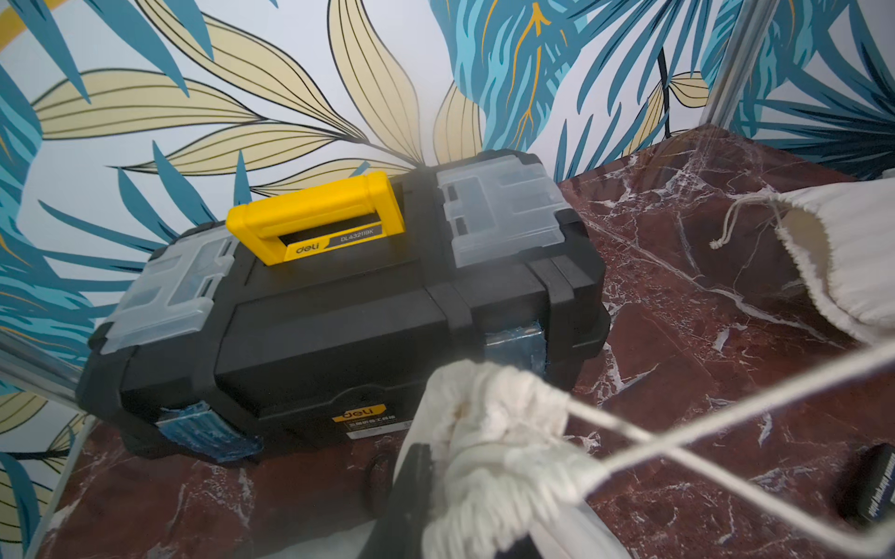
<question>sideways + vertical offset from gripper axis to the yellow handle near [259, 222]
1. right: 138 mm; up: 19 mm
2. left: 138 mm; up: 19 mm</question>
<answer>2</answer>
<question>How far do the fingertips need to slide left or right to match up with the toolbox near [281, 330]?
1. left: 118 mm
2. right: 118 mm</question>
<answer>1</answer>
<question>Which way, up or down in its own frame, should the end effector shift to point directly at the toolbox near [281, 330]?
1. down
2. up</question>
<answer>1</answer>
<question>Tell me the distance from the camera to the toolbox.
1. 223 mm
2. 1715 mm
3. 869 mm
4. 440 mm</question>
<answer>1</answer>
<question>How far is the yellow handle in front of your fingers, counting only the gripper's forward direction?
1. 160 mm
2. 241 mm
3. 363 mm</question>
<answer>1</answer>
